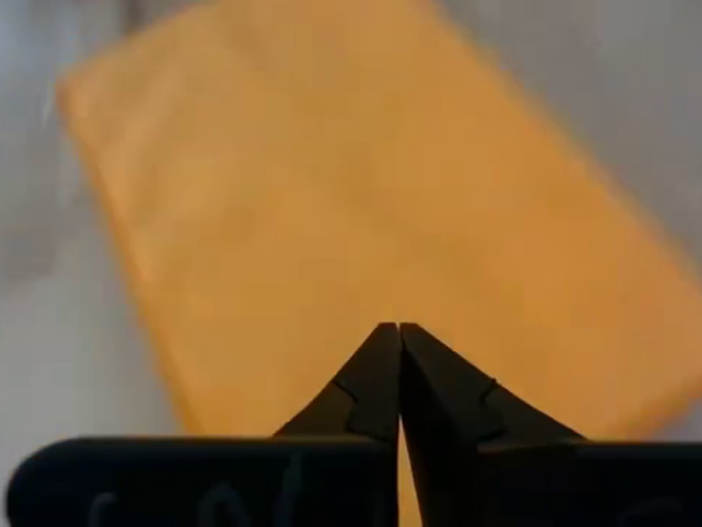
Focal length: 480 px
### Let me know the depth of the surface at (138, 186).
Its depth is about 24.2 cm.

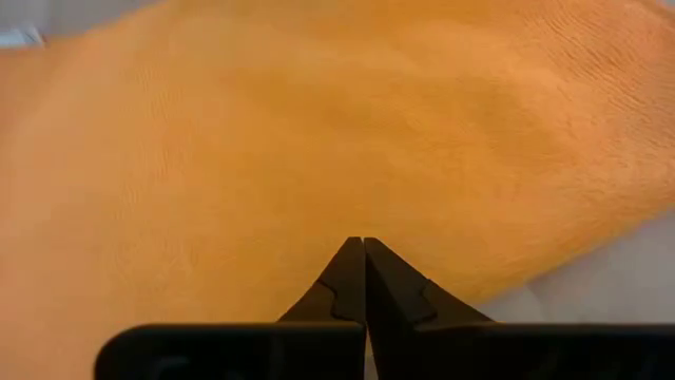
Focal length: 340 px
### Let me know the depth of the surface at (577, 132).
Its depth is about 12.7 cm.

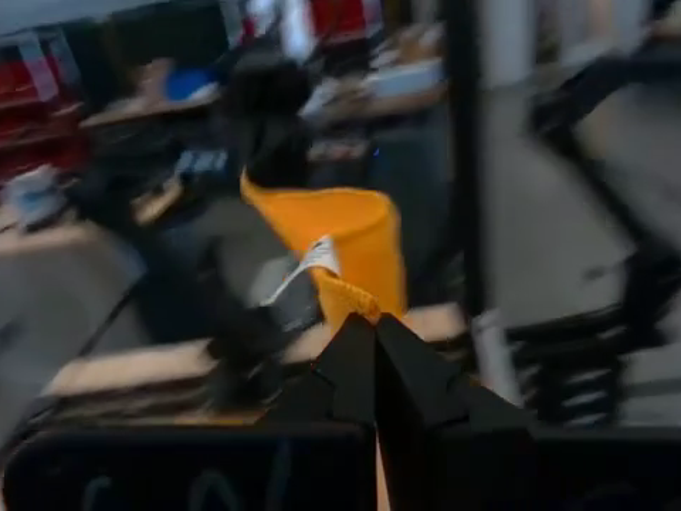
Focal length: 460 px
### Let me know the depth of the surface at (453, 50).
Its depth is about 45.5 cm.

